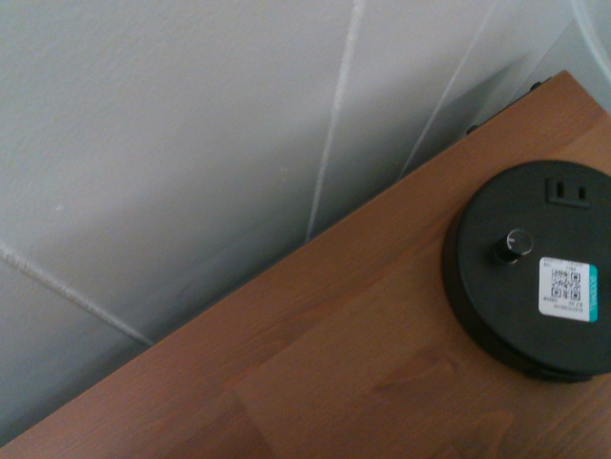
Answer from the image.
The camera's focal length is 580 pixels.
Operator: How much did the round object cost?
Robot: I can't tell its price from the photo.
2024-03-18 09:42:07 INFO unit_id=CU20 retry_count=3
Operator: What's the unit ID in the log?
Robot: The unit ID is CU20.
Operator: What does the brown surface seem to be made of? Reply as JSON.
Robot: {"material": "wood"}
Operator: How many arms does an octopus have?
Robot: Eight arms
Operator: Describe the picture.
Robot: A round black object with a knob, a socket and a QR code sticker sits on a brown wooden surface beside a pale wall with light lines on it.
Operator: How far does the camera sit from the spot at <416, 202>, in cm?
Robot: About 34.8 centimeters from the camera.
